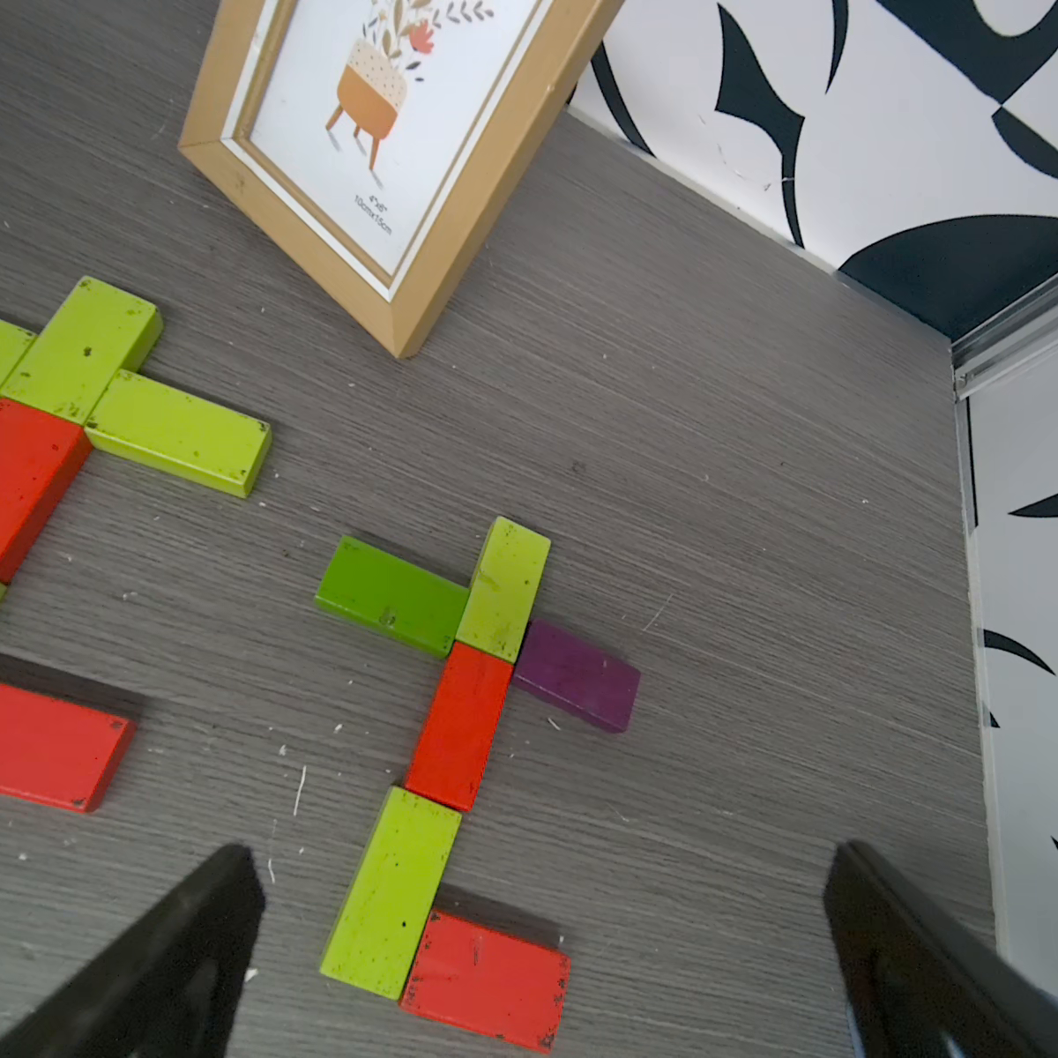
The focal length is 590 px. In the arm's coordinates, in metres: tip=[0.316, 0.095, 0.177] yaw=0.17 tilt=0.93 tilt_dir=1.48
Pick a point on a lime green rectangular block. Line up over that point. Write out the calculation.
Lime green rectangular block: at (383, 916)
Spot straight below the gripper: (429, 840)
Gap right in the image: about -0.014 m
Gap up in the image: about -0.023 m
Image right, in the arm's axes = (cos(yaw), sin(yaw)) = (cos(0.17), sin(0.17)) = (0.986, 0.169)
Image up, in the arm's axes = (-sin(yaw), cos(yaw)) = (-0.169, 0.986)
Move = gap right * image right + gap up * image up = -0.014 * (0.986, 0.169) + (-0.023) * (-0.169, 0.986) = (-0.010, -0.025) m
Goal = tip + move = (0.316, 0.095) + (-0.010, -0.025) = (0.306, 0.070) m
Distance to move = sqrt((-0.010)^2 + (-0.025)^2) = 0.027 m
Lined up already (within 0.02 m)? 0.027 >= 0.02, so no
